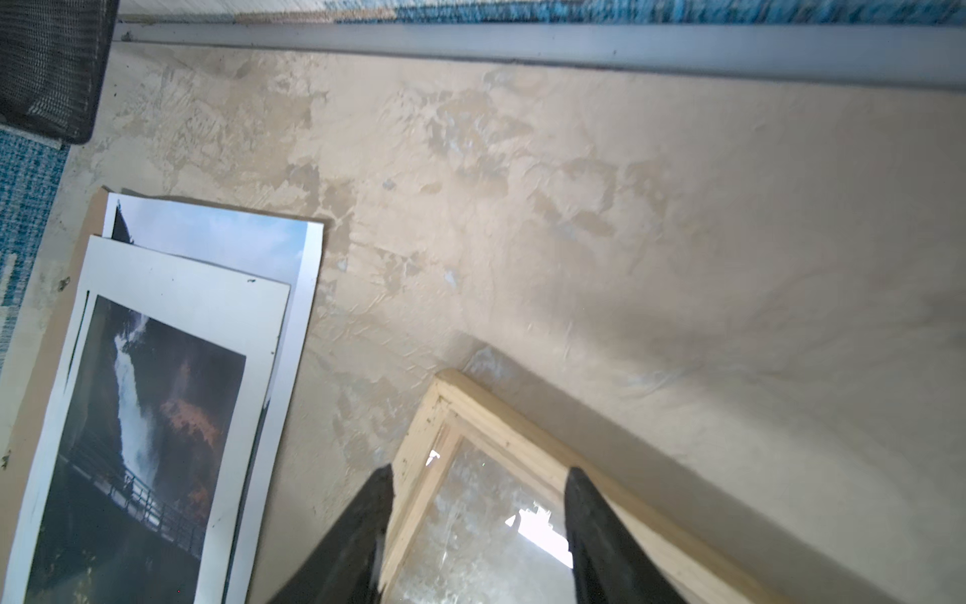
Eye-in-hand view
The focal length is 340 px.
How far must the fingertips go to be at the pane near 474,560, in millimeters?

88

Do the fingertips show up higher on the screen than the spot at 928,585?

yes

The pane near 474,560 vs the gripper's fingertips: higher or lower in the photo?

lower

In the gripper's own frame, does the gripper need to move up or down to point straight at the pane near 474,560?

down

